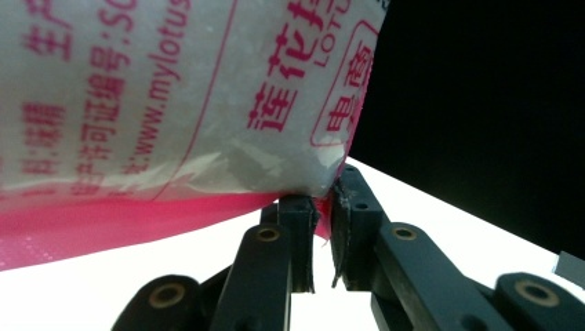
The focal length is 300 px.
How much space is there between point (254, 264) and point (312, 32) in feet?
0.17

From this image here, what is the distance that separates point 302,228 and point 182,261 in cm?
13.4

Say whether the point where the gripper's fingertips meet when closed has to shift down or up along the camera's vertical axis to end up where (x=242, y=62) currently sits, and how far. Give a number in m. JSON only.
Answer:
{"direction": "up", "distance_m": 0.028}

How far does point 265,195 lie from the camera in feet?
0.29

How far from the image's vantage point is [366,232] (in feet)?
0.25

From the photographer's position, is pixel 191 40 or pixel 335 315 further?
pixel 335 315

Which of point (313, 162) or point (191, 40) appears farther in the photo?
point (313, 162)

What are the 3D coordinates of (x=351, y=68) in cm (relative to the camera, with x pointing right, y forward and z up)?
(1.4, 7.3, 2.4)

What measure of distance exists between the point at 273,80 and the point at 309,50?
0.034 ft

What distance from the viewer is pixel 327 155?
0.09 m

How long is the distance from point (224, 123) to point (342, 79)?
0.101 ft

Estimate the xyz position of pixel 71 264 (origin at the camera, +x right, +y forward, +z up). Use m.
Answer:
(-0.126, 0.169, -0.056)

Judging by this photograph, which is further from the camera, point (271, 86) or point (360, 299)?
point (360, 299)

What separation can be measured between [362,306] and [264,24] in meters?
0.17

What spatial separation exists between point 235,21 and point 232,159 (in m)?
0.03

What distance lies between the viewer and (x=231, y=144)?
0.07m

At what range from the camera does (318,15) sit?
2.51 inches

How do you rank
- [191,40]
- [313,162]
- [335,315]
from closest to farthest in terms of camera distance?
[191,40] < [313,162] < [335,315]

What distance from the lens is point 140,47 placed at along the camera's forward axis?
0.166 ft

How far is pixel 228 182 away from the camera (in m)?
0.08

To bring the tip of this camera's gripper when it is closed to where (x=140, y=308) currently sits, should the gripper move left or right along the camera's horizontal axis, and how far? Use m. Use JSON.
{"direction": "left", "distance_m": 0.036}

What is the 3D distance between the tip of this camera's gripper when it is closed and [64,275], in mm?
153

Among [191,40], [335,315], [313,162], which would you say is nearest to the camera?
[191,40]

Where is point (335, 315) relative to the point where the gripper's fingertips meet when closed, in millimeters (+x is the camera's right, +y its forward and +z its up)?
(15, 55, -77)

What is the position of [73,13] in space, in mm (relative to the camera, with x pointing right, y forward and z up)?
(-34, 46, 23)

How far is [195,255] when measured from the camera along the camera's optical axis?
19.1 cm

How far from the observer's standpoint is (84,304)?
151 mm
